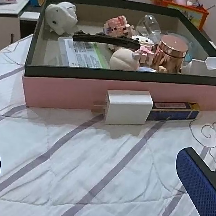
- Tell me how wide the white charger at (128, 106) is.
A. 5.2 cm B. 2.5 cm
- A.
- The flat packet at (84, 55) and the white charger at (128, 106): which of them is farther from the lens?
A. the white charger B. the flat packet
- B.
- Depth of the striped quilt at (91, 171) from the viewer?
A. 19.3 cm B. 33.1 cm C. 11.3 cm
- A.
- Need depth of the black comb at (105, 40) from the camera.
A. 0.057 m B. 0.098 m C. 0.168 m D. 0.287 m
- D.
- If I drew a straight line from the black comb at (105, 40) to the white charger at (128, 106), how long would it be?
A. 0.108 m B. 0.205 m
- A.
